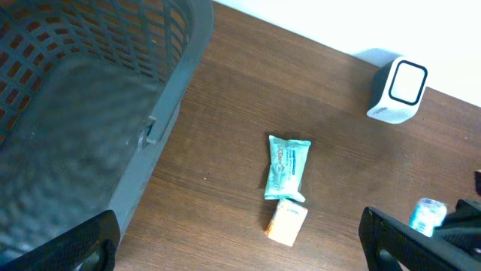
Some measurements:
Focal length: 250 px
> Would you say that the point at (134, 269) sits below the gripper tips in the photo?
Yes.
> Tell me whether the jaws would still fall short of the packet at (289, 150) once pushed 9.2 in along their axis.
Yes.
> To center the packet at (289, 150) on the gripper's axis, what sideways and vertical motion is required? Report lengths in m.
0.097 m to the right / 0.170 m down.
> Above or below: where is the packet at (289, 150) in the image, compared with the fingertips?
Above.
